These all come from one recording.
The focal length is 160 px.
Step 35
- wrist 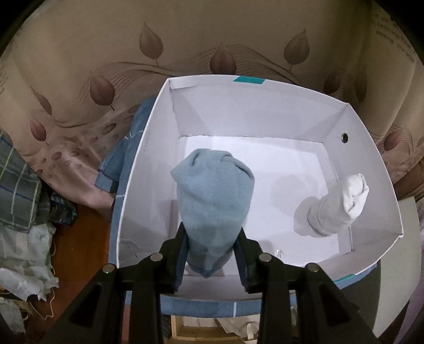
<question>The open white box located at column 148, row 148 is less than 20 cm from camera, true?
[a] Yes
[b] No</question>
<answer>a</answer>
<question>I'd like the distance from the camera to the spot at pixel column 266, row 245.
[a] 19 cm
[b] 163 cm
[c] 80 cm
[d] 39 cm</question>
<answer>a</answer>
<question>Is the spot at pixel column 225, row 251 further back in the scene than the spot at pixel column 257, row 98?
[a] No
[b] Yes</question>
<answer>a</answer>
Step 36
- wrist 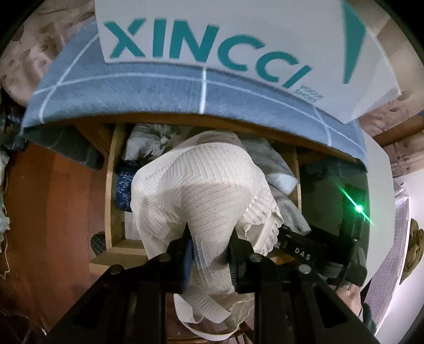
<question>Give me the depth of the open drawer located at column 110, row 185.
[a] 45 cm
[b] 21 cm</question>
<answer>b</answer>
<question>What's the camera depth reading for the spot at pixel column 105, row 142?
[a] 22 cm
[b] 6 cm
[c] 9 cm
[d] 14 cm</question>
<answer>a</answer>
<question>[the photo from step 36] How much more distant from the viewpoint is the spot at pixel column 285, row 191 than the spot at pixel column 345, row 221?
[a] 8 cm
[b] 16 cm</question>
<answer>b</answer>
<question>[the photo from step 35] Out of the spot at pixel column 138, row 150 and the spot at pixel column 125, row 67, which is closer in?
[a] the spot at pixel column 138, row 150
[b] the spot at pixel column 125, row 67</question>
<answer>a</answer>
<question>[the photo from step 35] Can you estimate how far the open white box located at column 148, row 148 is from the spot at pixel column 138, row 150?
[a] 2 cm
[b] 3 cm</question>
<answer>a</answer>
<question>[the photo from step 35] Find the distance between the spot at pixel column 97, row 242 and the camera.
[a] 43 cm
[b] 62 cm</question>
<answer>b</answer>
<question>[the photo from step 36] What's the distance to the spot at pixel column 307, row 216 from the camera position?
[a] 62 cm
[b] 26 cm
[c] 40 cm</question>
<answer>c</answer>
